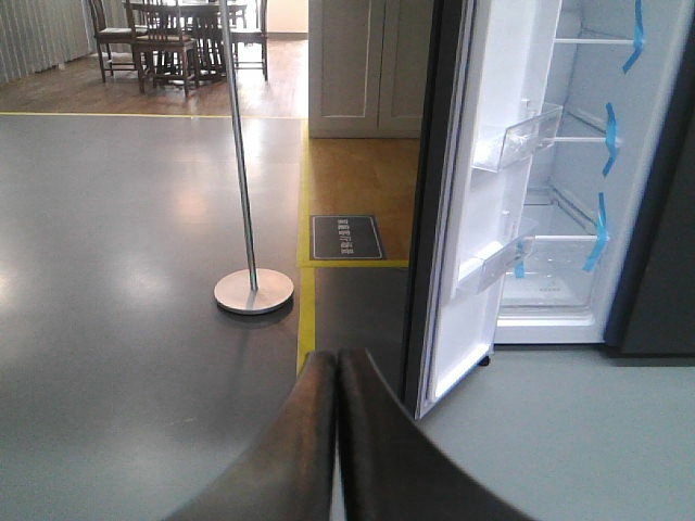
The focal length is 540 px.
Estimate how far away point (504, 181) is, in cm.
121.4
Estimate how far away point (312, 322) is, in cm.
172.8
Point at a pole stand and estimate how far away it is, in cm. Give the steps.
Pixel: (235, 295)
Edges: (214, 291), (292, 291)
Size in the image = 292 - 214 = 78 px
Actual size ≈ 26.7 cm
Distance from the camera = focal length × actual size / size in the image = 540 × 26.7 / 78 = 184.8 cm
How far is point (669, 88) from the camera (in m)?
1.289
